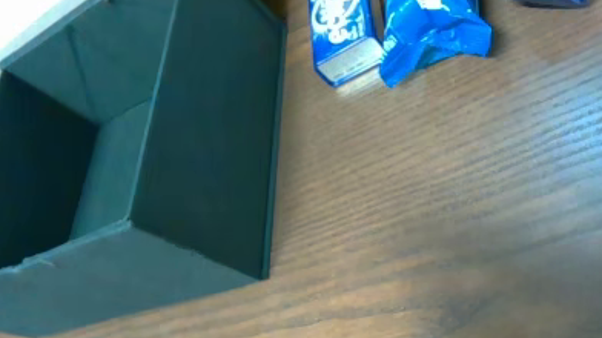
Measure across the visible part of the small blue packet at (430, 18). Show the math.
True span ≈ 4.2 cm
Opposite edges: (387, 18), (479, 18)
Span in the image = 479 − 387 = 92 px
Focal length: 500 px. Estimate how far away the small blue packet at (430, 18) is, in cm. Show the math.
Distance from the camera = focal length × true span / span in the image = 500 × 4.2 / 92 = 22.8 cm
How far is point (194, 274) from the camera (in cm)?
24.2
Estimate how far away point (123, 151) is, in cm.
36.9
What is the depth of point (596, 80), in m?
0.204
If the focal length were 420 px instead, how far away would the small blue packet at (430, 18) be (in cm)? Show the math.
Distance from the camera = focal length × true span / span in the image = 420 × 4.2 / 92 = 19.2 cm
